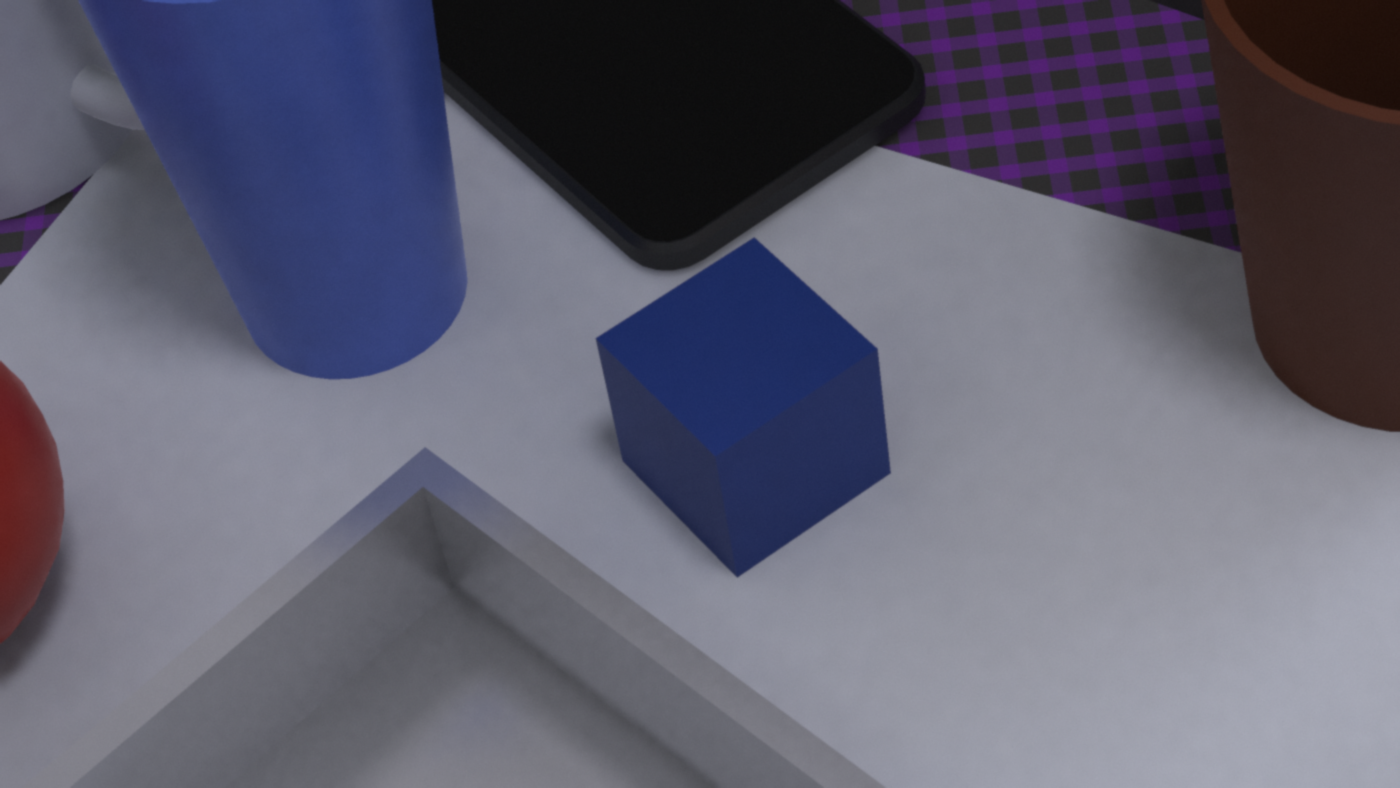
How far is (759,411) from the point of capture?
0.514m

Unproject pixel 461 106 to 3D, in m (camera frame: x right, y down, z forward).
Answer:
(-0.051, -0.061, 0.621)

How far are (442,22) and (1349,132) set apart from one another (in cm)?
22.9

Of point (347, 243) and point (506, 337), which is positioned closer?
point (347, 243)

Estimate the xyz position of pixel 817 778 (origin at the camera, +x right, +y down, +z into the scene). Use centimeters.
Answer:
(1.9, 6.2, 46.8)

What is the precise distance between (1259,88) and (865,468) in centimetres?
10.8

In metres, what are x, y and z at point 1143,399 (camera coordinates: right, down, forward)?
(0.084, 0.001, 0.552)

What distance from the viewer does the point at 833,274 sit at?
0.581m

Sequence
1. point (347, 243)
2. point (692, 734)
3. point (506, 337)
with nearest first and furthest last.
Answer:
point (692, 734) < point (347, 243) < point (506, 337)

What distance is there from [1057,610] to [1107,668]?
0.050 ft

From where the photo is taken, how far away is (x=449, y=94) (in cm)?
62.3

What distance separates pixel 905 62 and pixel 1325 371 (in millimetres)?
120

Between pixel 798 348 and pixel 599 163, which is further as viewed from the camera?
pixel 599 163

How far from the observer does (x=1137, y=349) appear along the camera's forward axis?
560 mm

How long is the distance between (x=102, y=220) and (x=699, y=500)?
161 millimetres

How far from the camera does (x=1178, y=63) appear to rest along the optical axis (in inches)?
23.95

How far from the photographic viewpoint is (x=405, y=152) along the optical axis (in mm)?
537

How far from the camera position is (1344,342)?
0.521 m

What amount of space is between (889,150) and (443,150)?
0.099 meters

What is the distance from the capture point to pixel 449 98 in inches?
24.62

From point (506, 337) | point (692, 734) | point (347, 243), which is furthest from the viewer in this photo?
point (506, 337)

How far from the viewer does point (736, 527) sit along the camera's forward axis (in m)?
0.526

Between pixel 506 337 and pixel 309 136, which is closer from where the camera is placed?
pixel 309 136
